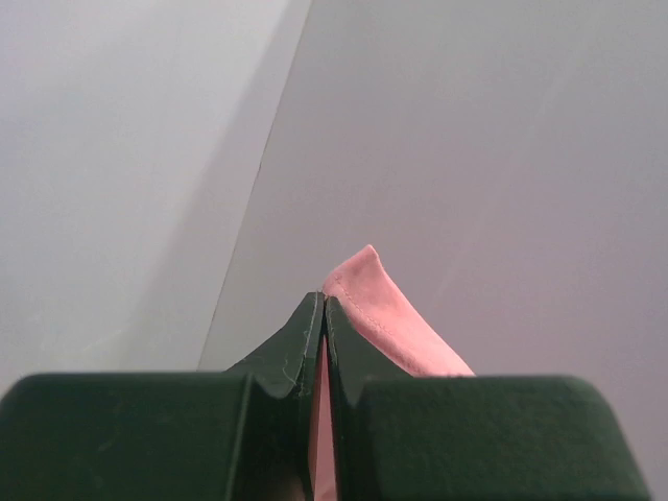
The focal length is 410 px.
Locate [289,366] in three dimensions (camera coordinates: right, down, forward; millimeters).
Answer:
(-7, 22, 81)

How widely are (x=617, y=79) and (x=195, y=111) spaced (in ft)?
1.945

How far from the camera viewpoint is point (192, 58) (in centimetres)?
45.7

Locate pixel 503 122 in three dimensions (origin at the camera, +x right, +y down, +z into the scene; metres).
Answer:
(0.277, -0.205, 0.633)

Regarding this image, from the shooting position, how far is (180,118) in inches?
18.80

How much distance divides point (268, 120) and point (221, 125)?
16.1cm

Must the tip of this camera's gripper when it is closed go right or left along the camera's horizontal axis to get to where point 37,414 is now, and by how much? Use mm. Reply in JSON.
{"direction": "left", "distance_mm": 21}

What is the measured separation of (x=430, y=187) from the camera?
68.3cm

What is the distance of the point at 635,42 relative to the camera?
57.1 cm

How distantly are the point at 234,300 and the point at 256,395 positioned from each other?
0.829 m

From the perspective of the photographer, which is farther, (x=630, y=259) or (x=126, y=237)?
(x=630, y=259)

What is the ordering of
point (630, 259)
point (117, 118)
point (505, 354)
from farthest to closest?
point (505, 354)
point (630, 259)
point (117, 118)

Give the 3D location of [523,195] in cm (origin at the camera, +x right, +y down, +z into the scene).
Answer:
(31.6, -9.4, 65.0)

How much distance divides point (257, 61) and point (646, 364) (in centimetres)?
78.2

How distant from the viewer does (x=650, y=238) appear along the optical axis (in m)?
0.616

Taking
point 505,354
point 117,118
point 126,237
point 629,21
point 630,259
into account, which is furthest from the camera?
point 505,354

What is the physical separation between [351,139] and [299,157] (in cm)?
9.8

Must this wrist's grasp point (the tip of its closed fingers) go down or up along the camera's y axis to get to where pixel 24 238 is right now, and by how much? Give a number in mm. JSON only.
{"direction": "up", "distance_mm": 31}

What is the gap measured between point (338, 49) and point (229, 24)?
8.89 inches

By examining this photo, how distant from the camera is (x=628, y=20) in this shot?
0.568m

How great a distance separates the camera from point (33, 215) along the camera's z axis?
1.131ft

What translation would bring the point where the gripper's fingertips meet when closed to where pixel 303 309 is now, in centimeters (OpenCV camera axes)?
(-0.5, -0.1, -2.6)

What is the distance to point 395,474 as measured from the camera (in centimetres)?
2.9

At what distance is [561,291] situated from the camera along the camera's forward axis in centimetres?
67.0

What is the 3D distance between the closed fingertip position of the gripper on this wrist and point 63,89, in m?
0.309

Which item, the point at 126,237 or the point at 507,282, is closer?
the point at 126,237
